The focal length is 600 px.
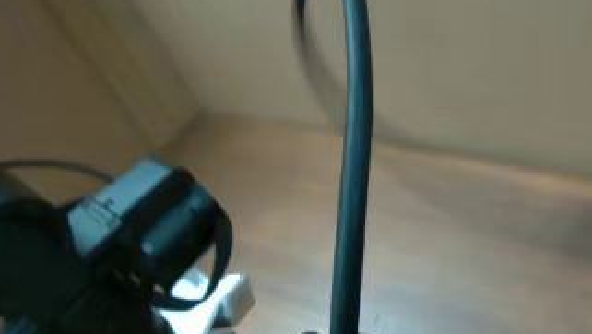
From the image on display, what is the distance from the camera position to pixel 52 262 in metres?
0.309

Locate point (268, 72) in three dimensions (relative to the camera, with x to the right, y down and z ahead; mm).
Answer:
(-37, -135, 855)

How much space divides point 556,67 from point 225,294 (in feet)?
1.163

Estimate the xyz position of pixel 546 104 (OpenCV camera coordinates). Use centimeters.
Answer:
(24.9, -6.2, 57.2)

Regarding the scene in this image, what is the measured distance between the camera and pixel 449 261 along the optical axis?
1.975ft

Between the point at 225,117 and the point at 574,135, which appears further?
the point at 225,117

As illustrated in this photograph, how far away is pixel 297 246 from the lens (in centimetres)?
71.8

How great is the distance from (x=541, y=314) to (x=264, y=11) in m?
0.477

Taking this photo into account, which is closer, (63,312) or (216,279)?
(63,312)

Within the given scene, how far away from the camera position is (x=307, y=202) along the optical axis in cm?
77.0

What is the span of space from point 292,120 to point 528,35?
1.478 ft

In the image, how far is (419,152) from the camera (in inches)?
29.24

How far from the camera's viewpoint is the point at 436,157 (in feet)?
2.363

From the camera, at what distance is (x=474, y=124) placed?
661 millimetres

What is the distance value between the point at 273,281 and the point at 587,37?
0.418 meters

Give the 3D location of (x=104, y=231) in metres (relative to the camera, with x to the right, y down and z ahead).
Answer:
(-0.105, 0.035, 0.342)

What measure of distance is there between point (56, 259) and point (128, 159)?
707mm

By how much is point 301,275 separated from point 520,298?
0.803 feet

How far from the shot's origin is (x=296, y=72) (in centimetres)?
81.1

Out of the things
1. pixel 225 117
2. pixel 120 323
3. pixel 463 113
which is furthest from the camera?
pixel 225 117

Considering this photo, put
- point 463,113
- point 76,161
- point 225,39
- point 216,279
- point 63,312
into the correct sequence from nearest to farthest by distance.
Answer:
1. point 63,312
2. point 216,279
3. point 463,113
4. point 225,39
5. point 76,161

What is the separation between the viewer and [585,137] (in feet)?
1.875

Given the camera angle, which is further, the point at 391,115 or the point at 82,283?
the point at 391,115
